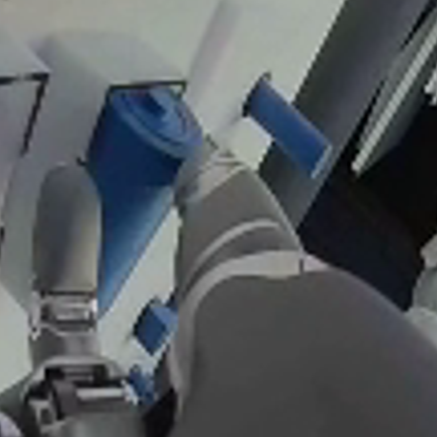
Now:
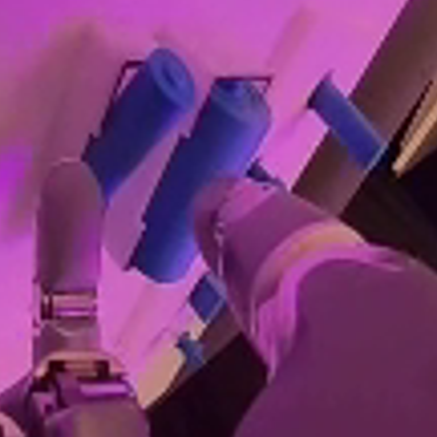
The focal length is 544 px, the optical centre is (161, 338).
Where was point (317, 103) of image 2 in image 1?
[254, 108]
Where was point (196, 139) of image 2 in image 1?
[97, 154]
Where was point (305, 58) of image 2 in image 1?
[234, 61]
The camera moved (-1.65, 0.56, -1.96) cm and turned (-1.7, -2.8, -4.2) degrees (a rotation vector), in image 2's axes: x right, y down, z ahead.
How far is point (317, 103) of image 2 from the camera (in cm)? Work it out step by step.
In image 1: (254, 108)
Lens distortion: too large to triangulate
Depth by eye ≈ 25.3 cm
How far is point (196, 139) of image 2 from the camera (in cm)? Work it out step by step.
In image 1: (97, 154)
Lens distortion: too large to triangulate
Depth by eye ≈ 15.4 cm
